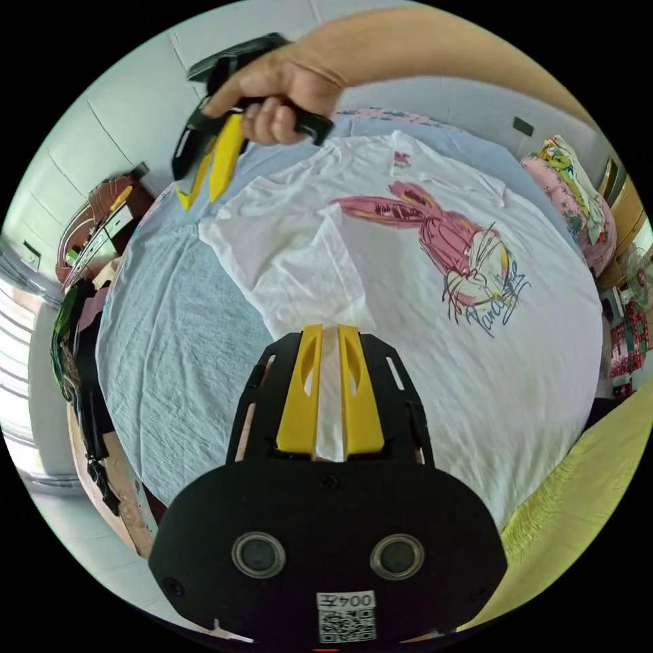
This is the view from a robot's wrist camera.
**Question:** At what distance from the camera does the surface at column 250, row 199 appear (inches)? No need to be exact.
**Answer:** 13in.

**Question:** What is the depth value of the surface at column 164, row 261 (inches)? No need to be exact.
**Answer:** 14in.

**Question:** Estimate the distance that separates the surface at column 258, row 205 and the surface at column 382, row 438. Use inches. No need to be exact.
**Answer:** 17in.

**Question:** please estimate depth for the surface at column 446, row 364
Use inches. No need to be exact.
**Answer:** 8in.

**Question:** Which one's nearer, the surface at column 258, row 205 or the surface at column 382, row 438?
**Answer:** The surface at column 382, row 438.

